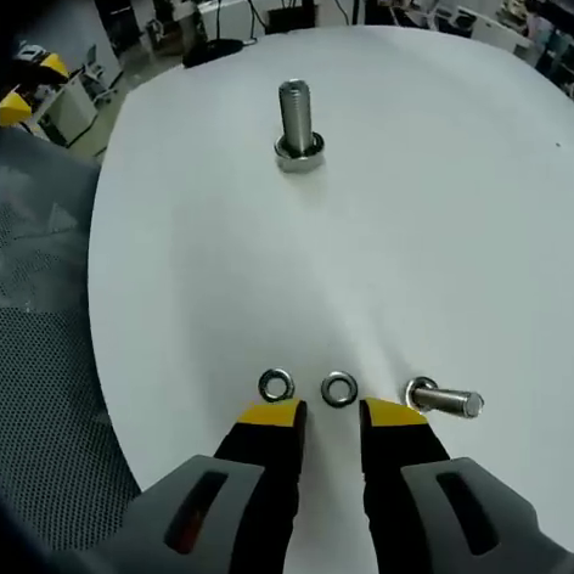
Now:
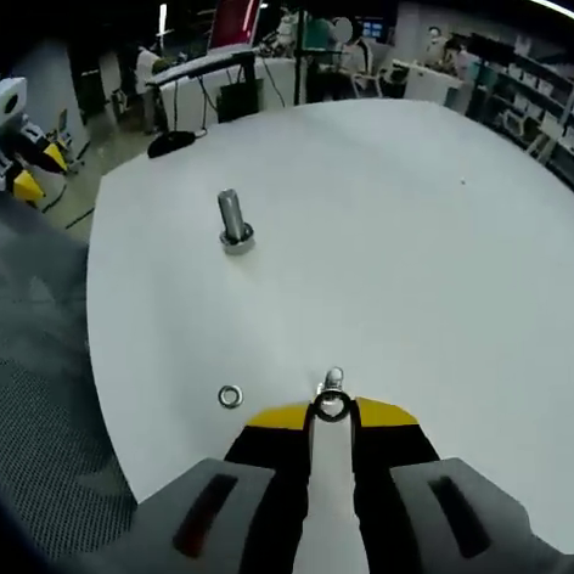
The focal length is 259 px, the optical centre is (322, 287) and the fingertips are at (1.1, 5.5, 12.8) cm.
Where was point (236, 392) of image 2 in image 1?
[284, 380]
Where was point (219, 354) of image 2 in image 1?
[265, 317]
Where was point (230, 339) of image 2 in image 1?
[281, 297]
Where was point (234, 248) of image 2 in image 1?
[294, 163]
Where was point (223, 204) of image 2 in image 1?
[285, 99]
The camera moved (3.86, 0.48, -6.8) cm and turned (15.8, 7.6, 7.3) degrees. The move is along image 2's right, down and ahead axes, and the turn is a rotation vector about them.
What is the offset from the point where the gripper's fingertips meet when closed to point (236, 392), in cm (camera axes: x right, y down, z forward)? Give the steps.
Same point in image 1: (284, 380)
Lens distortion: too large to triangulate
Depth ≈ 18.0 cm
Right of the camera ≈ -6.6 cm
Down from the camera ≈ 8.1 cm
Offset = (right, down, depth) - fingertips = (-6.6, 8.1, 18.0) - (1.1, 5.5, 12.8) = (-7.7, 2.6, 5.2) cm
If I closed now, would that point be between the fingertips? no
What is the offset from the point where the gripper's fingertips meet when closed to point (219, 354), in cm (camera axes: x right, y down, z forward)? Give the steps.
Same point in image 1: (265, 317)
Lens distortion: too large to triangulate
Depth ≈ 19.7 cm
Right of the camera ≈ -8.5 cm
Down from the camera ≈ 5.5 cm
Offset = (right, down, depth) - fingertips = (-8.5, 5.5, 19.7) - (1.1, 5.5, 12.8) = (-9.6, 0.0, 6.9) cm
If I closed now, would that point be between the fingertips? no
